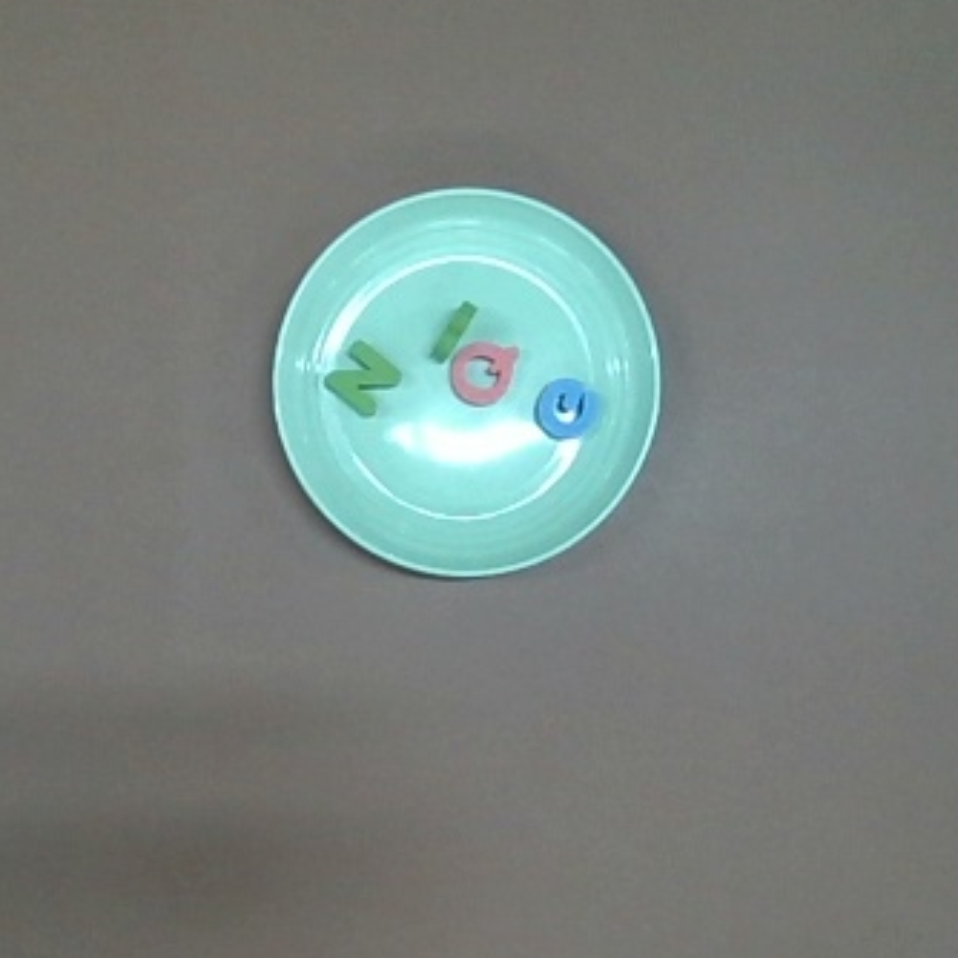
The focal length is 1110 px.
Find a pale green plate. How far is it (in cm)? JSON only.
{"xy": [446, 509], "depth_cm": 58.7}
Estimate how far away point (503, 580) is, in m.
0.594
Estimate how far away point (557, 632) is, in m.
0.595
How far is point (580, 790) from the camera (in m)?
0.598
